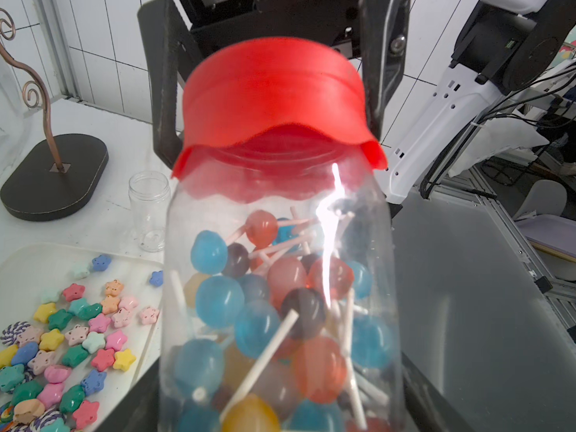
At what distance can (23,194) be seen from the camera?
40.6cm

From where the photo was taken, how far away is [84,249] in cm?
39.3

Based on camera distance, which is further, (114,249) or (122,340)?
(114,249)

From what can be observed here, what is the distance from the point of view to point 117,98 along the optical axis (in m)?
0.707

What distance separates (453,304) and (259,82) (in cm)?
60.6

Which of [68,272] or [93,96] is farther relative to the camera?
[93,96]

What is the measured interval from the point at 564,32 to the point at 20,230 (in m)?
0.742

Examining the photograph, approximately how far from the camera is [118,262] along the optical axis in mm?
395

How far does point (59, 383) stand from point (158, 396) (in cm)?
33.2

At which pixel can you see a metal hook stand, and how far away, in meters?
(53, 178), 0.441 meters

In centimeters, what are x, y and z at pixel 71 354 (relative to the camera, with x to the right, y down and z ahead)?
(-25.2, 15.0, 30.0)

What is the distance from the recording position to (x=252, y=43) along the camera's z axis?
62 mm

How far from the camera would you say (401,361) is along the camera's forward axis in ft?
0.234

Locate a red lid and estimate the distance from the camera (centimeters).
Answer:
(275, 96), 5.8 centimeters

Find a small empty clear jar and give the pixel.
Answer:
[148, 205]

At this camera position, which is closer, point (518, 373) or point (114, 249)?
point (114, 249)

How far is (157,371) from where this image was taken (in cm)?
7.0

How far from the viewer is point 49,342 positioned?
302 millimetres

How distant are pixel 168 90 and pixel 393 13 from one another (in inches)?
3.49

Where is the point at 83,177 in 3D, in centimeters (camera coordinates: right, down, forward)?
(-36.9, -6.6, 46.1)
